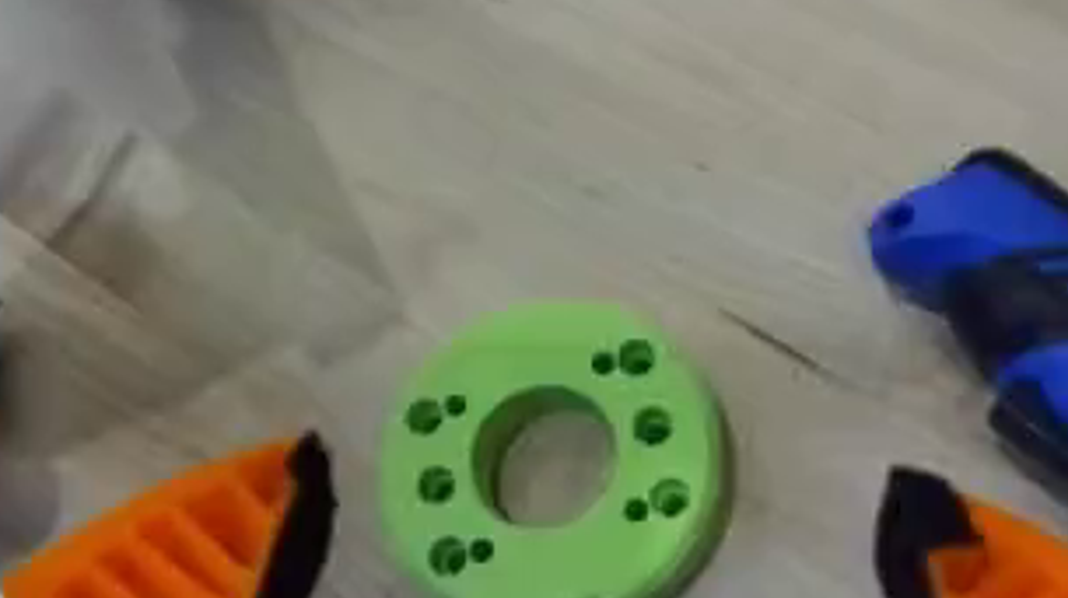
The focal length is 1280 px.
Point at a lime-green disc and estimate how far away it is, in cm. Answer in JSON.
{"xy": [576, 578], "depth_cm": 31.0}
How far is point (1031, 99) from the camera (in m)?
0.35
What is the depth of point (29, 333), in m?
0.39
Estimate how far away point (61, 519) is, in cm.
36.9
